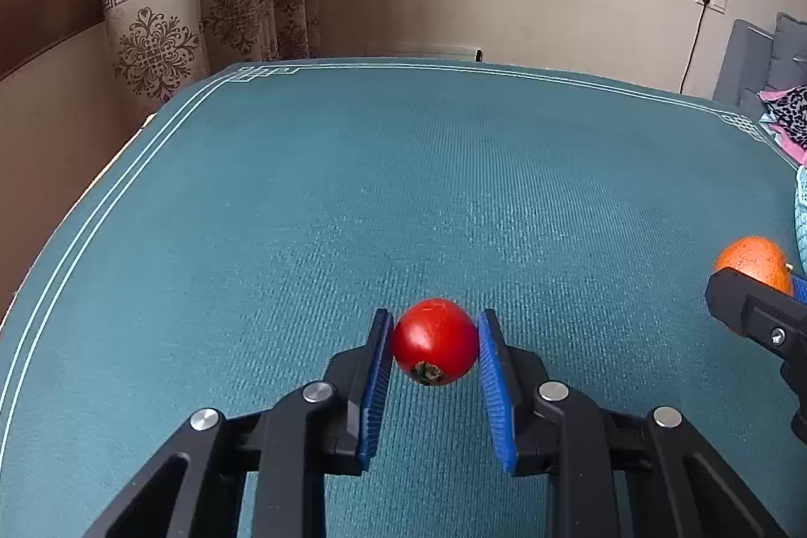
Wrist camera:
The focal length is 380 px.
**Is the small red tomato more than 1 cm in width? Answer yes or no.**
Yes

**dist the orange at (x=751, y=258) to the small red tomato at (x=434, y=341)?**
~12 cm

